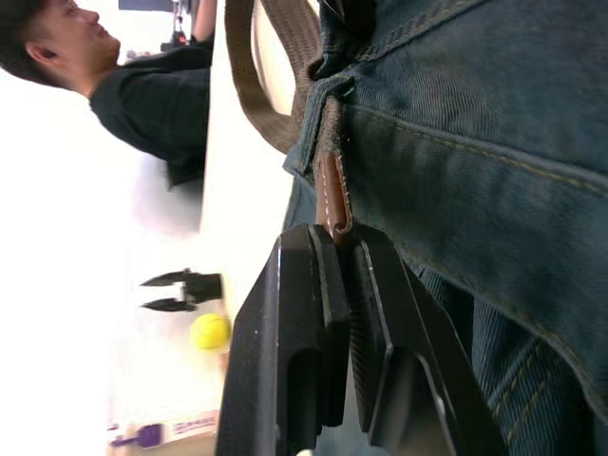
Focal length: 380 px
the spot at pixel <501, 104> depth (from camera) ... 3.5 inches
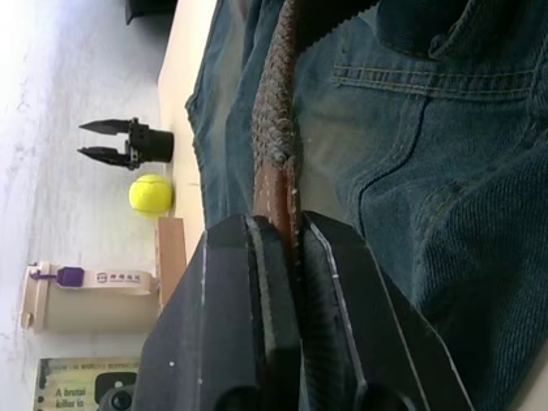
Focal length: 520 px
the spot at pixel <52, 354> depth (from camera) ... 25.7 inches
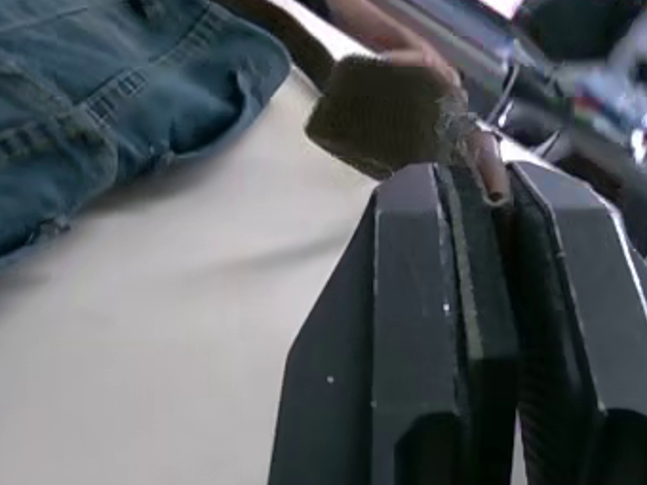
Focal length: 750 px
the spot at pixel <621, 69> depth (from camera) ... 10.0 inches
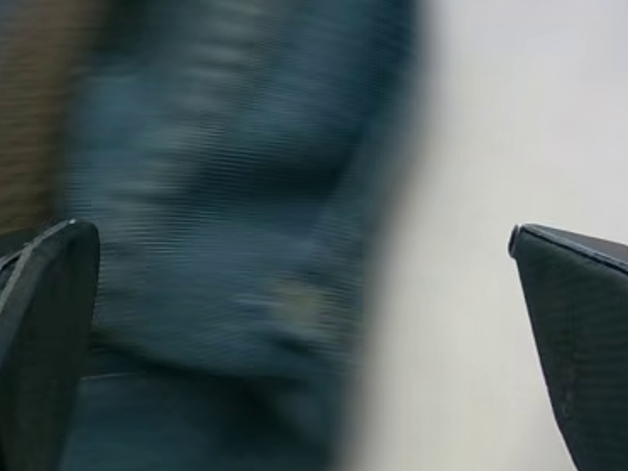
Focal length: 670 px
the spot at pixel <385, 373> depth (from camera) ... 5.9 inches
